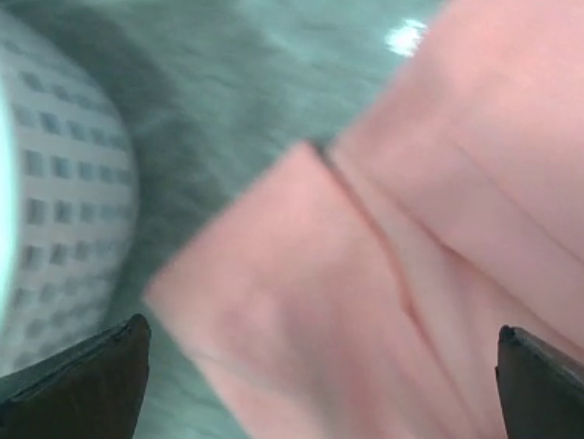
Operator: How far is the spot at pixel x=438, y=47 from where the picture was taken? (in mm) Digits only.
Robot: 184
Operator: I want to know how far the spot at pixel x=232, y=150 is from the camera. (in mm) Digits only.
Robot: 209
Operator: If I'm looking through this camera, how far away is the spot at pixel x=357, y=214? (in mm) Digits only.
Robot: 193
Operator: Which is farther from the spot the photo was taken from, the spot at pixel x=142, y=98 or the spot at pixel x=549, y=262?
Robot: spot at pixel x=142, y=98
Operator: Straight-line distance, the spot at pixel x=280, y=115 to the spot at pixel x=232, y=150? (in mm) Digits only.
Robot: 21
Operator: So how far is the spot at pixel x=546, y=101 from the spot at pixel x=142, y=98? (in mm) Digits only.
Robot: 134
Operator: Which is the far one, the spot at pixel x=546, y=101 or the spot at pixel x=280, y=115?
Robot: spot at pixel x=280, y=115
